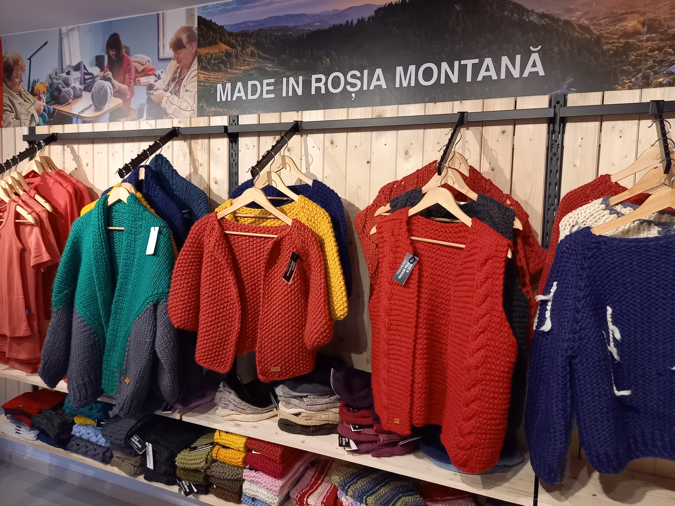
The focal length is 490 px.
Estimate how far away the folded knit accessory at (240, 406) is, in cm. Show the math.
Endpoints: (219, 387), (273, 408)
Real size: about 22.1 cm
Size in the image = sqrt((273 - 219)^2 + (408 - 387)^2) = 58 px
Distance from the camera = focal length * real size / size in the image = 490 * 22.1 / 58 = 186.7 cm
